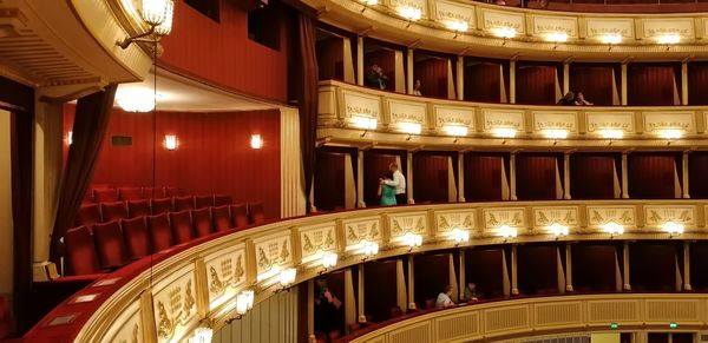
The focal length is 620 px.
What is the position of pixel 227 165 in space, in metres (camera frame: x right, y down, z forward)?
(-1.75, -0.08, 8.51)

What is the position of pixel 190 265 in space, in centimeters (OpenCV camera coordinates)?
(-111, 64, 420)

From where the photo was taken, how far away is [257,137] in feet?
27.3

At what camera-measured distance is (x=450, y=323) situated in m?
10.4

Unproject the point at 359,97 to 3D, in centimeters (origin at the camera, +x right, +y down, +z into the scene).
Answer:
(8, -110, 917)

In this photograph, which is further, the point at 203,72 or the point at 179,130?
the point at 179,130

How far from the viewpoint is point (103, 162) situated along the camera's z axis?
789cm

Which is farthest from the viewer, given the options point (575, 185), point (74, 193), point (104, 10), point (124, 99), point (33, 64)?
point (575, 185)

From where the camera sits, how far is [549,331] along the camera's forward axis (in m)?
11.7

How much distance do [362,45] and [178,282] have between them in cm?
727

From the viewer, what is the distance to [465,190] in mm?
12828

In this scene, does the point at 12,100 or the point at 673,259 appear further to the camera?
the point at 673,259

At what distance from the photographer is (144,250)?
474 cm

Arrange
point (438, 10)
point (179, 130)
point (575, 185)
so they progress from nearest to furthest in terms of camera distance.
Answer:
point (179, 130), point (438, 10), point (575, 185)

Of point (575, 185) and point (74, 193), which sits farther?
point (575, 185)

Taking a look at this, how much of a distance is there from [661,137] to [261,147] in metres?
8.42

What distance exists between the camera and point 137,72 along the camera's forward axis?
3613mm

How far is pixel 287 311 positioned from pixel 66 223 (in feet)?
15.3

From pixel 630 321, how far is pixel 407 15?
7332mm

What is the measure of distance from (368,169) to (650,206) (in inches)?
225

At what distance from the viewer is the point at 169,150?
8617mm

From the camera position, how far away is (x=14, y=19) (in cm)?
231

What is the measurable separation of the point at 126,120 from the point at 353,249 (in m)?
3.53
